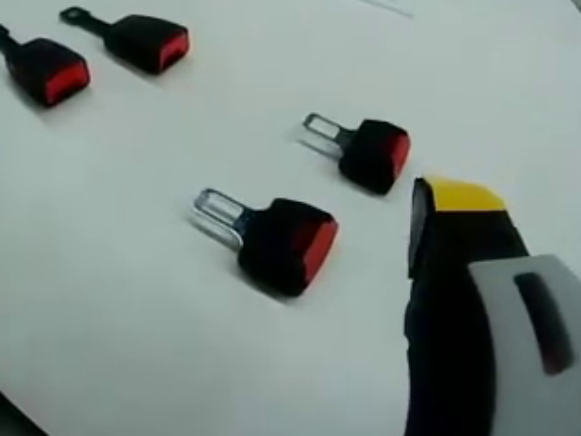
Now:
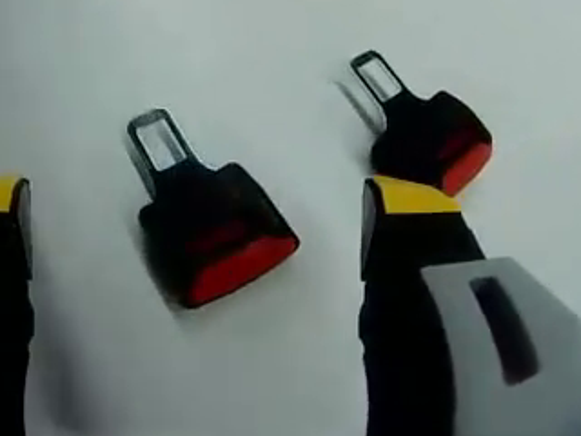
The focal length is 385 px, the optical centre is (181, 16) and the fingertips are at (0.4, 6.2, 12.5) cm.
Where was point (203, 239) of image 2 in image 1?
[292, 241]
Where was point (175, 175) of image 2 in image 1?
[249, 217]
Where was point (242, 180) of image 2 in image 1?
[286, 205]
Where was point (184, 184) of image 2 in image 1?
[256, 220]
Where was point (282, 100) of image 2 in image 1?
[270, 160]
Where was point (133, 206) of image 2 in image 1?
[225, 255]
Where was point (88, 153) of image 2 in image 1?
[165, 241]
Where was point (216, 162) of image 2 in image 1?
[263, 203]
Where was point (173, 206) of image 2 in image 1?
[262, 233]
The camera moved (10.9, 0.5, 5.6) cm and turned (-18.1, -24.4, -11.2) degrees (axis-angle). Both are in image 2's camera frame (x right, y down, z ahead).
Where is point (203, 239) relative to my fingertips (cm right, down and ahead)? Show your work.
Same point in image 1: (292, 241)
Lens distortion: noticeable, but triangulation still works here
Without the rotation = (292, 241) rotated by (18.1, 24.4, 11.2) degrees = (432, 161)
Shift in x = 432 - 203 = 229 px
Pixels from centre = 432 - 181 = 251 px
Depth = (focal length * move right - pixels from centre * move ahead) / shift = (385 * 10.9 - 251 * 5.6) / 229 = (4196.5 - 1405.6) / 229 = 2790.9 / 229 = 12.2 cm
Right of the camera ~ 0.8 cm
Down from the camera ~ 8.0 cm
From the fingertips = (right, down, depth) - fingertips = (0.8, 8.0, 12.2) - (0.4, 6.2, 12.5) = (0.4, 1.8, -0.3) cm
Between the fingers? no
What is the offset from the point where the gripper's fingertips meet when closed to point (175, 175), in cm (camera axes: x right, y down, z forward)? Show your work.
Same point in image 1: (249, 217)
Lens distortion: noticeable, but triangulation still works here
Without the rotation = (249, 217) rotated by (18.1, 24.4, 11.2) degrees = (390, 124)
Shift in x = 390 - 175 = 215 px
Pixels from centre = 390 - 181 = 209 px
Depth = (focal length * move right - pixels from centre * move ahead) / shift = (385 * 10.9 - 209 * 5.6) / 215 = (4196.5 - 1170.4) / 215 = 3026.1 / 215 = 14.1 cm
Right of the camera ~ -0.3 cm
Down from the camera ~ 6.2 cm
From the fingertips = (right, down, depth) - fingertips = (-0.3, 6.2, 14.1) - (0.4, 6.2, 12.5) = (-0.7, 0.0, 1.6) cm
Between the fingers? no
